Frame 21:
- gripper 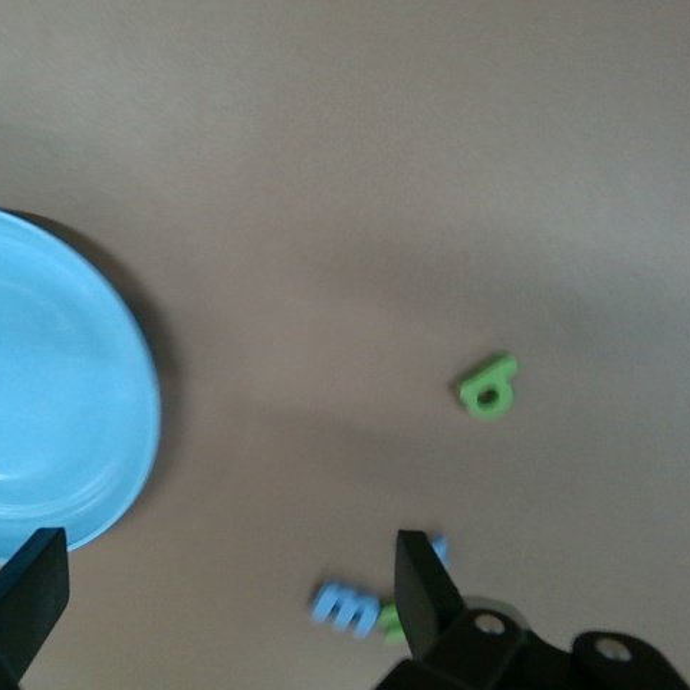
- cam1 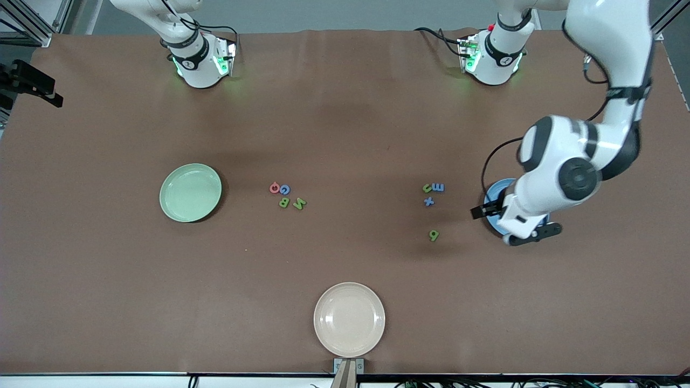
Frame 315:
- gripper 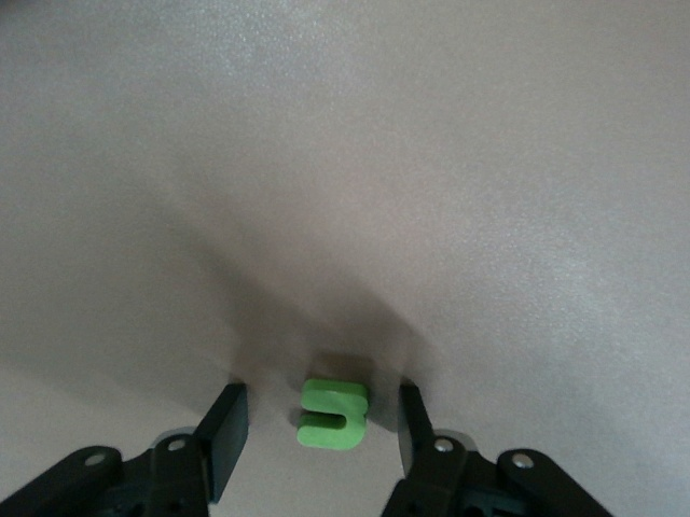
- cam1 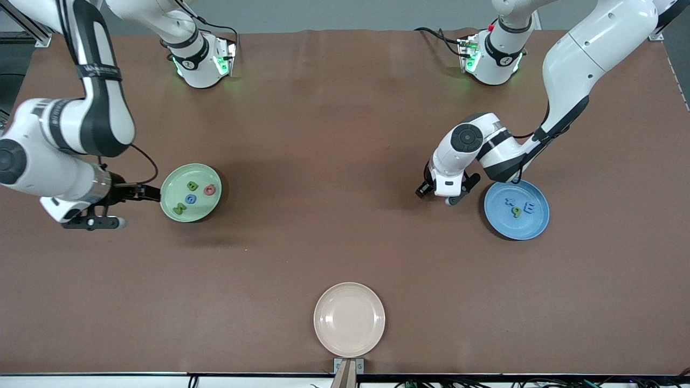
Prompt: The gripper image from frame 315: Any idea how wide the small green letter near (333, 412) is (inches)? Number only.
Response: 0.9

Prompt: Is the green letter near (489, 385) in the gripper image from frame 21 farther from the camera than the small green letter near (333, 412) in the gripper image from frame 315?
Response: Yes

